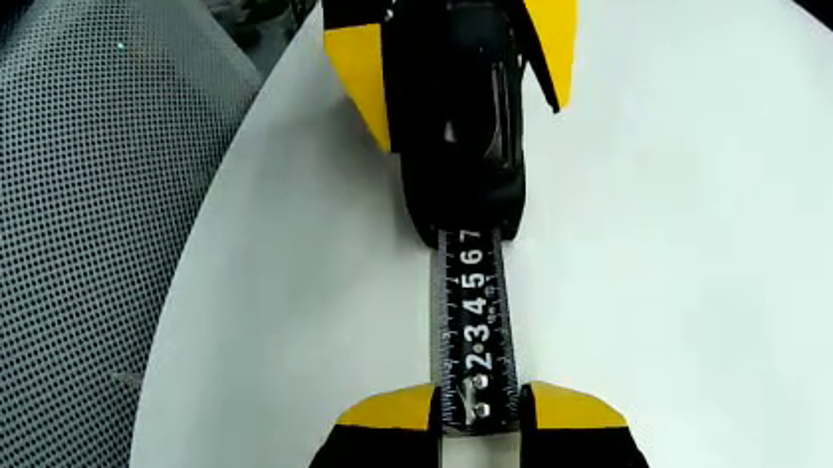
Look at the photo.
Judging by the image, how wide do you think the tape measure is? In mm, please. A rough figure will do. Format: JSON

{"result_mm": 24}

What's the distance from my viewpoint to the tape measure? In mm, please. A rough figure will do. Format: JSON

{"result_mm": 135}

